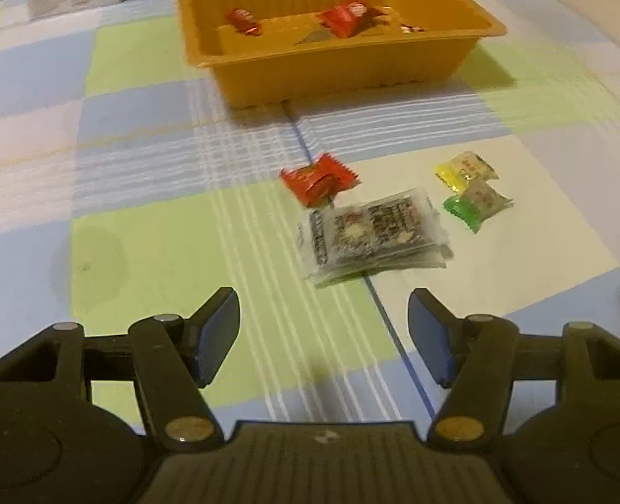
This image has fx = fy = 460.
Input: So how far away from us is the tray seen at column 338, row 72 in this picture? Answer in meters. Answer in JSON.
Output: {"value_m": 0.347}
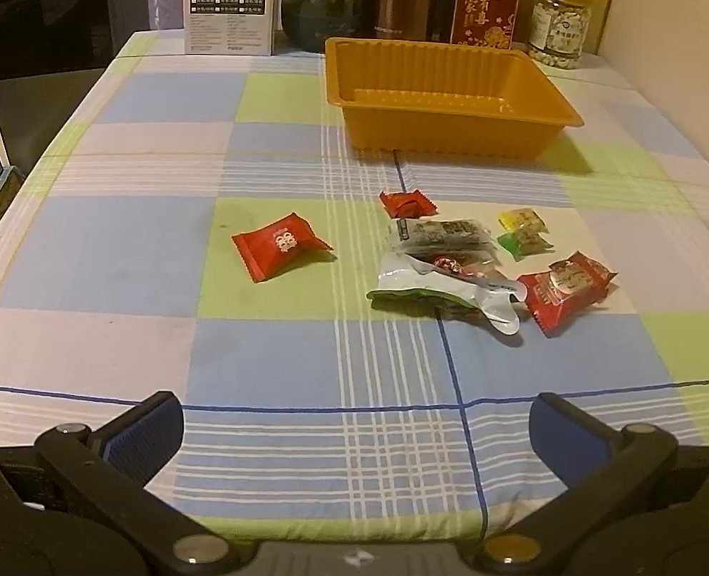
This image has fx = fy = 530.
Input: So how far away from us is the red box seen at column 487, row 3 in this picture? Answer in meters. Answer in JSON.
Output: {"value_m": 0.720}
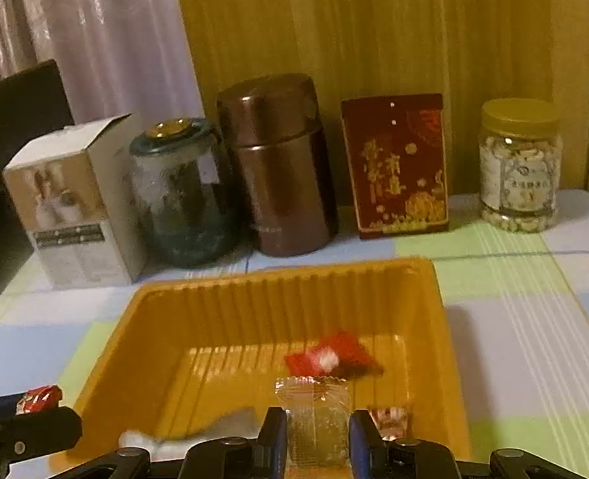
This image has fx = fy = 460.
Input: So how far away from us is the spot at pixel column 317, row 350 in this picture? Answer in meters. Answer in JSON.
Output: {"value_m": 0.367}
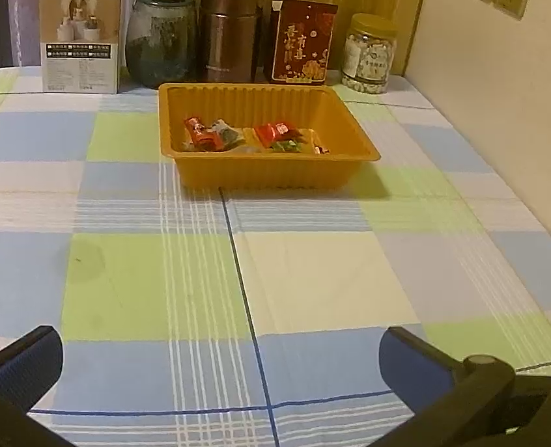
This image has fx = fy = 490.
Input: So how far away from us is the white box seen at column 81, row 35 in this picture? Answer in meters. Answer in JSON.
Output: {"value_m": 0.691}
